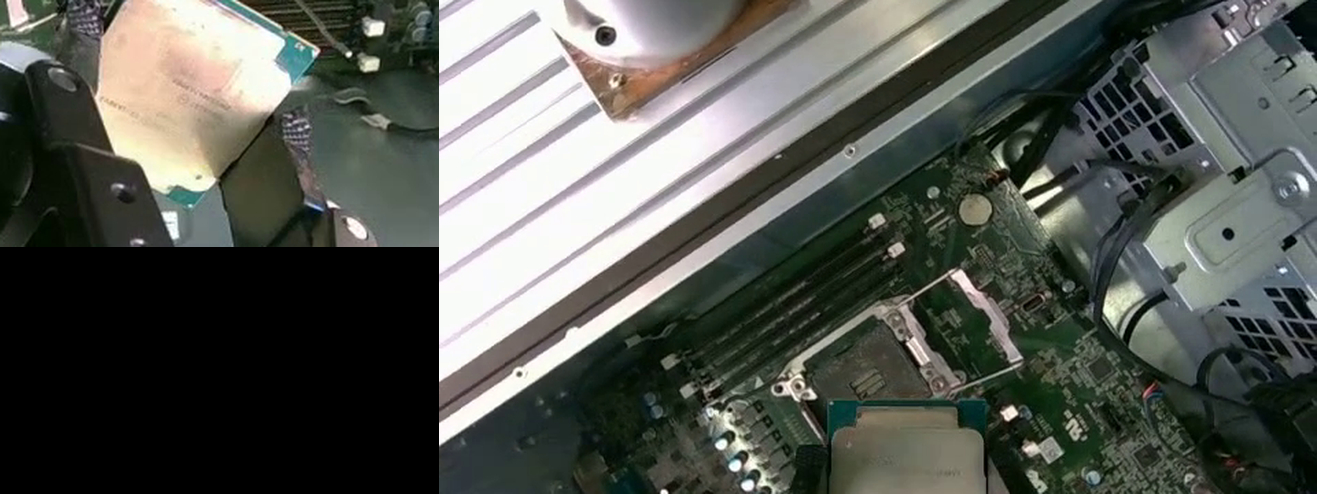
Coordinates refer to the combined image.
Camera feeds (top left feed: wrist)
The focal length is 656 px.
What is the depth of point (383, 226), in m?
0.26
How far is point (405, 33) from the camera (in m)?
0.33
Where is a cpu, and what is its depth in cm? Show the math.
Position in the image: (199, 81)
Opposite edges: (101, 39), (259, 131)
Size in the image = √((259 − 101)² + (131 − 39)²) = 183 px
Actual size ≈ 4.1 cm
Distance from the camera = focal length × actual size ÷ size in the image = 656 × 4.1 ÷ 183 = 14.7 cm
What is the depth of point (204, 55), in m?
0.14
